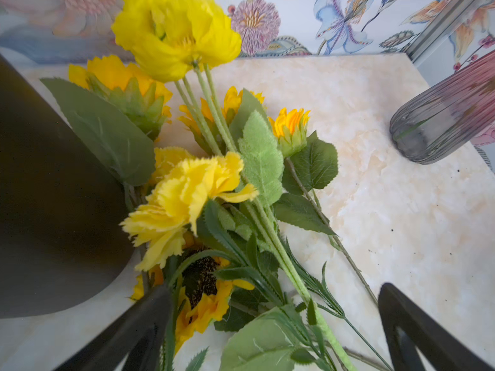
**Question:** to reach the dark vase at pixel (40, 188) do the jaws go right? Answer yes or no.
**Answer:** No

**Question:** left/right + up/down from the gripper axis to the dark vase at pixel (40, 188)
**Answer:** Left 90 mm / up 47 mm

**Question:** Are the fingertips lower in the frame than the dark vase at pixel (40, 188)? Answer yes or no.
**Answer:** Yes

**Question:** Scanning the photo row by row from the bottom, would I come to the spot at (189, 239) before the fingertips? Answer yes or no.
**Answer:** No

